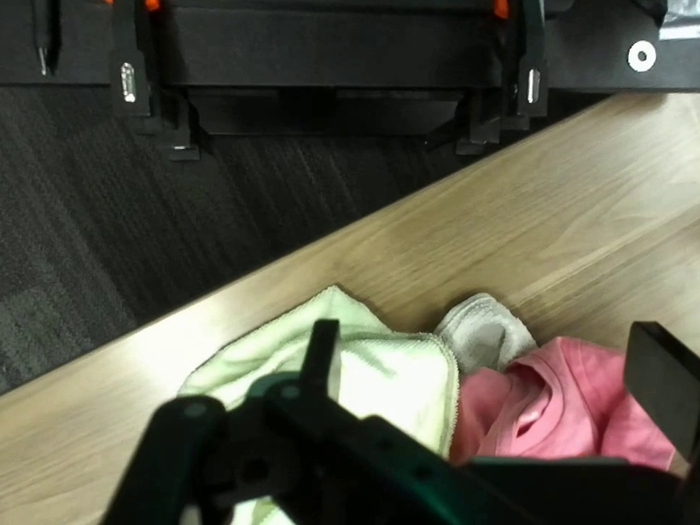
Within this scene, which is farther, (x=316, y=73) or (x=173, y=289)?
(x=173, y=289)

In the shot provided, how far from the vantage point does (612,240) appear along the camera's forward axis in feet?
1.386

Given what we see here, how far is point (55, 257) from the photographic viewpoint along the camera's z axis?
1.069m

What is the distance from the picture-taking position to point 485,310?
0.389 m

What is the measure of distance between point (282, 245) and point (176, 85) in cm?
78.2

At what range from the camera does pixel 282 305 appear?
1.312 ft

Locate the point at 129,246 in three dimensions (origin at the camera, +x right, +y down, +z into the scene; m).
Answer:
(-0.430, -0.031, 1.079)

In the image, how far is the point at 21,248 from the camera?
3.482 ft

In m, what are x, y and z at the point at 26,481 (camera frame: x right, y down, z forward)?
(-0.227, 0.155, 0.392)

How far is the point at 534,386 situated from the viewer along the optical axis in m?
0.357

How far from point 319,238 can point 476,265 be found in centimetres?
12.4

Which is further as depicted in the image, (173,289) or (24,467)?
(173,289)

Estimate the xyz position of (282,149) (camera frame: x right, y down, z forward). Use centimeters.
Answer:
(-13.4, -22.6, 108.4)

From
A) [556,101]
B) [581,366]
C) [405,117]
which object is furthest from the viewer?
[405,117]

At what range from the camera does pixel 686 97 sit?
41.7 cm

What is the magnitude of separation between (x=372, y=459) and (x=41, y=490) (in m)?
0.400

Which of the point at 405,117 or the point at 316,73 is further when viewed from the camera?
the point at 405,117

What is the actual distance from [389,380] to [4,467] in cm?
27.8

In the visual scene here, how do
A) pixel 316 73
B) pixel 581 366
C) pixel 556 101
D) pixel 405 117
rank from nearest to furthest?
pixel 316 73, pixel 581 366, pixel 556 101, pixel 405 117

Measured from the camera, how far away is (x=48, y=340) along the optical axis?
1.088m

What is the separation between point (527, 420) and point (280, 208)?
84.3 cm

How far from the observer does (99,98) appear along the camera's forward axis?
1.042 metres

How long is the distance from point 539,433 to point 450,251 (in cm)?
14.8
